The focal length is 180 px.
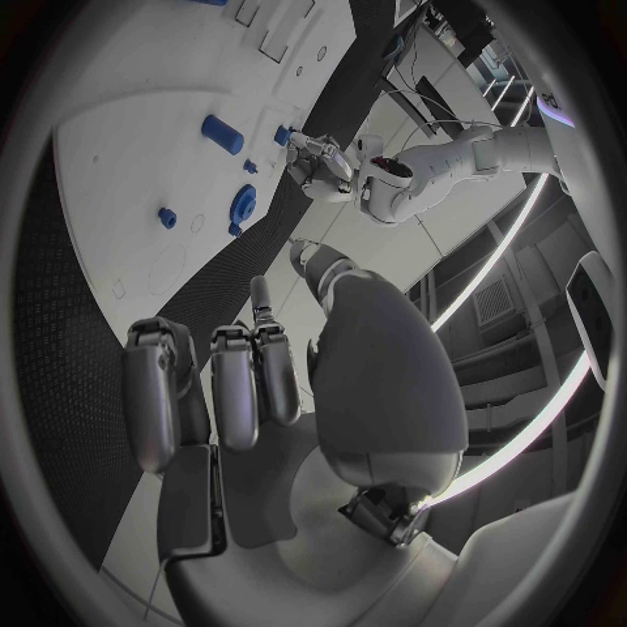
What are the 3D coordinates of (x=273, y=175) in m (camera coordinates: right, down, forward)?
(-0.074, -0.238, 0.335)

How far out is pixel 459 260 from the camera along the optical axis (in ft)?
7.590

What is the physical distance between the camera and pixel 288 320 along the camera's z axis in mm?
1748

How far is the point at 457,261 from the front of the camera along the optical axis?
233.1 centimetres

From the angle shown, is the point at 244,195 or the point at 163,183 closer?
the point at 163,183

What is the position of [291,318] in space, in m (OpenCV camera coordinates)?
(-0.157, 0.042, 1.724)

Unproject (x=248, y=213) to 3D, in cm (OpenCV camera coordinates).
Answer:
(-10.9, -14.7, 29.6)

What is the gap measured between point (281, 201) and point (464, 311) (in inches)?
126.54

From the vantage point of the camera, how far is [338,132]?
622 mm

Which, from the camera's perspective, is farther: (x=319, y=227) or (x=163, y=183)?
(x=319, y=227)

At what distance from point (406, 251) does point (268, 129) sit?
1.575 m

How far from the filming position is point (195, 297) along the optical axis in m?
0.323

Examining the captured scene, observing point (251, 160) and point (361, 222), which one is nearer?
point (251, 160)

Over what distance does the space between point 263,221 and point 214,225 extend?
26.9 centimetres

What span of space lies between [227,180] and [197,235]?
0.075 metres

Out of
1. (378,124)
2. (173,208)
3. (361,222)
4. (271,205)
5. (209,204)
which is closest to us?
(173,208)

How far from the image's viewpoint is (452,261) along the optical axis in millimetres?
2374

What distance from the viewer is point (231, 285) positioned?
0.547m

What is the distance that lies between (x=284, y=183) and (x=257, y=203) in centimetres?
15.0

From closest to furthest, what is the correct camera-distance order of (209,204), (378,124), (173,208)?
(173,208), (209,204), (378,124)

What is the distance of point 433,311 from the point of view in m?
2.408

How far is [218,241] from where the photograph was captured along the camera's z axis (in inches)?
11.17

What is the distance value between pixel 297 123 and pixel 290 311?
147.3 centimetres
